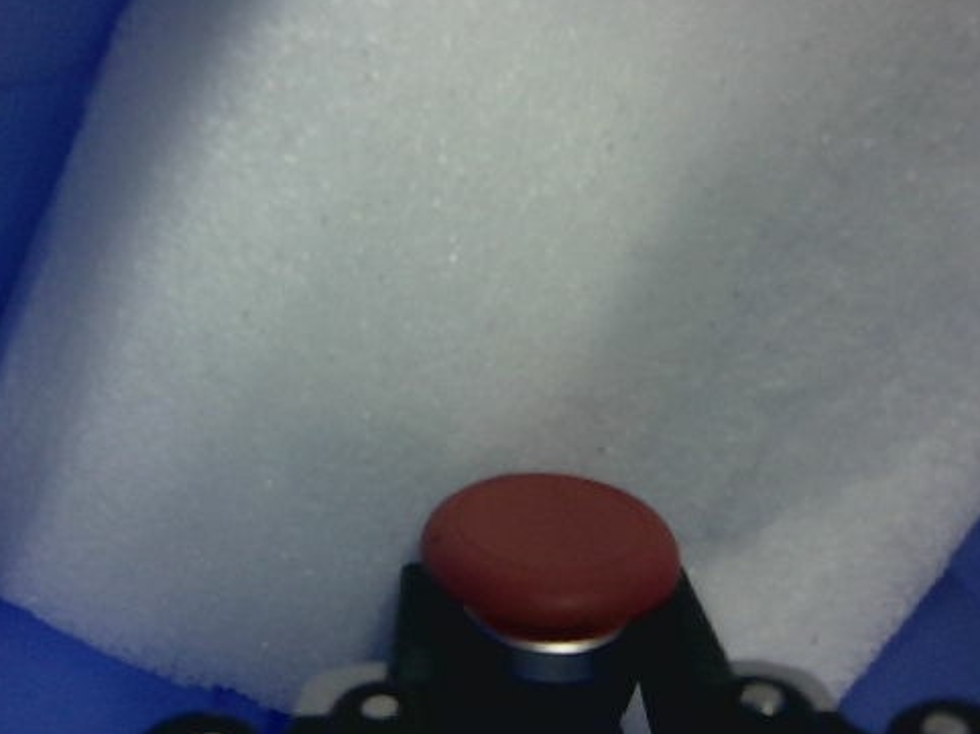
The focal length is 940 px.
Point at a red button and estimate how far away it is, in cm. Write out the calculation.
Position in the image: (556, 558)
Edge pixels: (423, 557), (678, 557)
Size in pixels = 678 - 423 = 255 px
Real size ≈ 3.9 cm
Distance from the camera = focal length * real size / size in pixels = 940 * 3.9 / 255 = 14.4 cm
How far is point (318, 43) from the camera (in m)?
0.141
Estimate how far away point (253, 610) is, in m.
0.169
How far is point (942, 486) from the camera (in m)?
0.165
